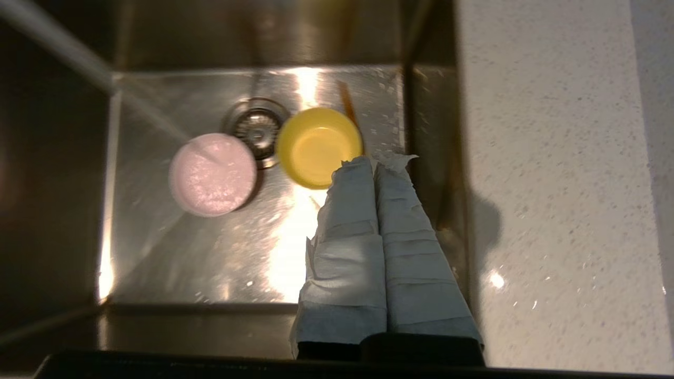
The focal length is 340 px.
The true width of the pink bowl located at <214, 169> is 12.5 cm.
